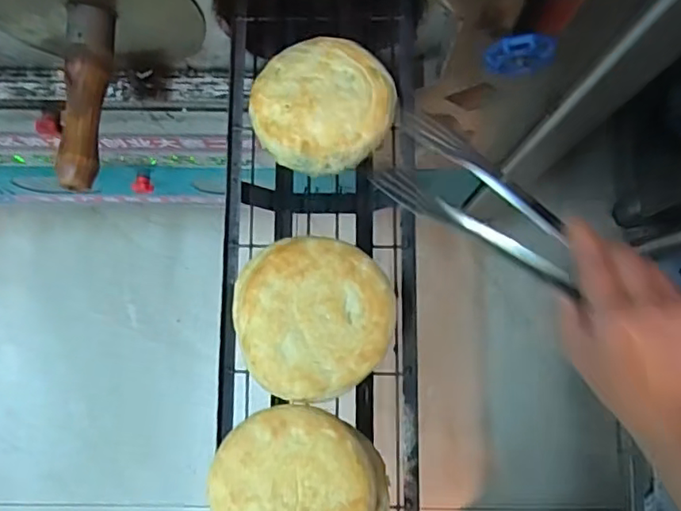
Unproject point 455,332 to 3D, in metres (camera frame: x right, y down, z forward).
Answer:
(0.233, 0.157, 1.187)

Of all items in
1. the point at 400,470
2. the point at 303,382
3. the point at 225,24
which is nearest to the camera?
the point at 303,382

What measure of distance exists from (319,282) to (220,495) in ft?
0.530

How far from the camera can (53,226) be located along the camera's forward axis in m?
1.204

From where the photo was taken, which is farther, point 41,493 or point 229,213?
point 41,493

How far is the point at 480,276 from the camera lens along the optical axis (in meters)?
1.156

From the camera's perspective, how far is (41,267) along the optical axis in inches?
47.52

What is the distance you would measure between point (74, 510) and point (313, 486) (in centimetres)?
96.0

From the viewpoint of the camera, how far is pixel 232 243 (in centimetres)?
50.9

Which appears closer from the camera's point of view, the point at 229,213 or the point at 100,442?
the point at 229,213

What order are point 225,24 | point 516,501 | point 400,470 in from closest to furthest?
point 400,470 → point 225,24 → point 516,501

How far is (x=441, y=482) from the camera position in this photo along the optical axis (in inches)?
45.54

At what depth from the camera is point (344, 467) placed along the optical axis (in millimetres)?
399

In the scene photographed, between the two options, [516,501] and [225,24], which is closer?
[225,24]

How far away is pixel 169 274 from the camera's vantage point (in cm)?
119.7

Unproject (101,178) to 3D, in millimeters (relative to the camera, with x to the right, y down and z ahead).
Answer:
(-388, -124, 949)

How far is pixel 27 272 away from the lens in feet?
3.962

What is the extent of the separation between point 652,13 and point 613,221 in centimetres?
87.1

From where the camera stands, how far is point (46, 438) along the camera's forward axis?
1161 millimetres

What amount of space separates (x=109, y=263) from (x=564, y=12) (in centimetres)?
102.2

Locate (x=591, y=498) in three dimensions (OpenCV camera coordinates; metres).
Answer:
(0.458, 0.445, 1.072)

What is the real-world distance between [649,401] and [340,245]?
9.07 inches

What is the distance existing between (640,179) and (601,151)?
0.119 meters
